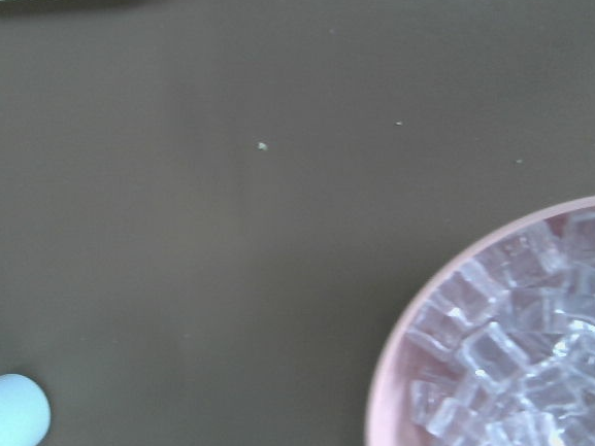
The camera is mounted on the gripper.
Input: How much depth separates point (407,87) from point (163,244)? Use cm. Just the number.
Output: 4.5
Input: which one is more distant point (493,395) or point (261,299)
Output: point (261,299)
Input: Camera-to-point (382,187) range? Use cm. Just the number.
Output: 28.5
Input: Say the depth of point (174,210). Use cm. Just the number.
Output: 31.6
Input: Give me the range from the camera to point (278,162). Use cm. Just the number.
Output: 29.7
